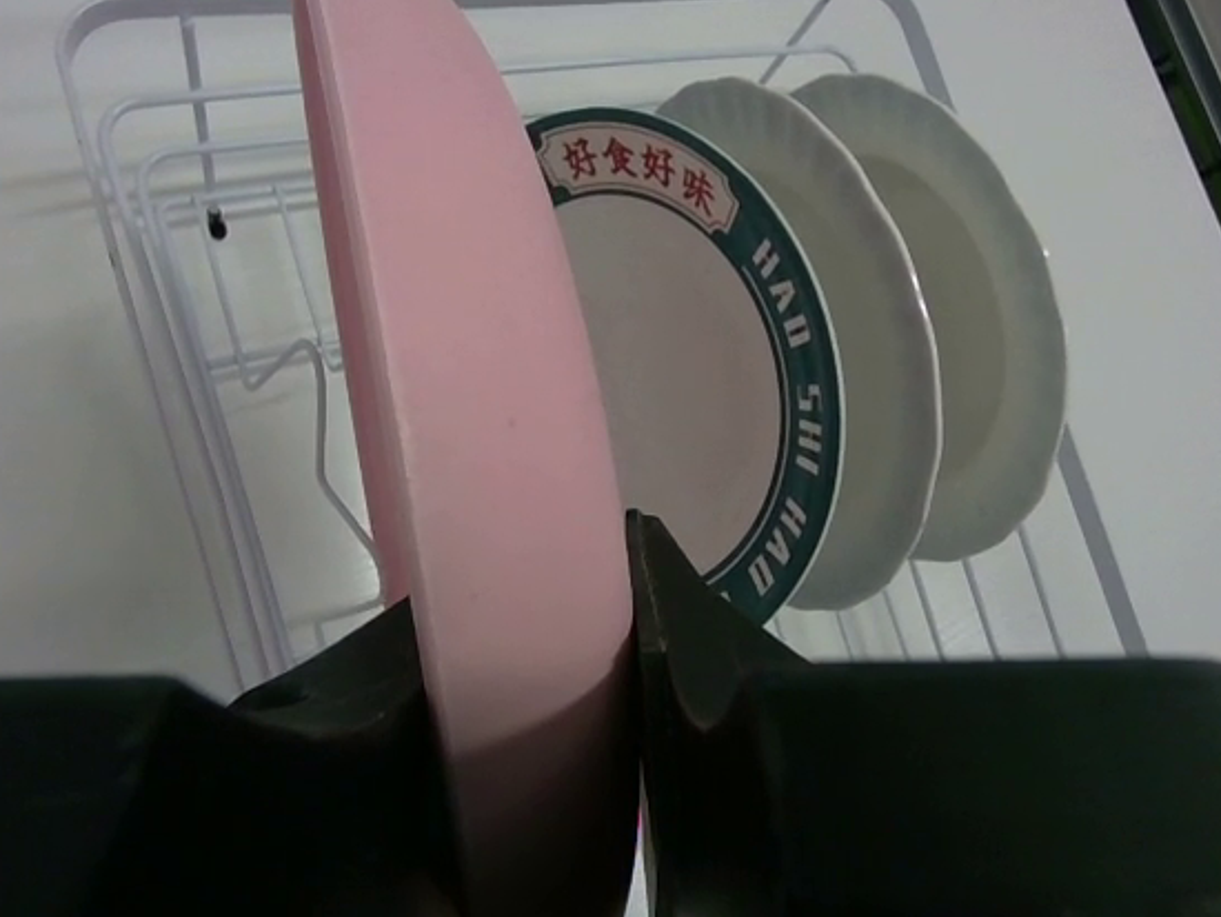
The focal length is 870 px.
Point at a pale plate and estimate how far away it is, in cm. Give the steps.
Location: (707, 318)
Endpoints: (650, 115), (777, 608)
Size in pixels = sqrt((777 - 650)^2 + (608 - 115)^2) = 509 px
True size ≈ 14.5 cm
Distance from the camera = focal length * true size / size in pixels = 870 * 14.5 / 509 = 24.8 cm
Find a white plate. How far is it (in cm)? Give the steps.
Location: (977, 256)
Endpoints: (896, 83), (1013, 530)
Size in pixels = sqrt((1013 - 896)^2 + (530 - 83)^2) = 462 px
True size ≈ 14.7 cm
Distance from the camera = focal length * true size / size in pixels = 870 * 14.7 / 462 = 27.7 cm
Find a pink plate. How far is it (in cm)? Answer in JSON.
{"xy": [476, 400], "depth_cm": 8.4}
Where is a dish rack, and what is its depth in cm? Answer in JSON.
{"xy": [234, 214], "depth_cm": 34.0}
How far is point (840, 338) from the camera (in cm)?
24.4
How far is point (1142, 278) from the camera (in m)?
0.555
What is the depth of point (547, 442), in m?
0.088
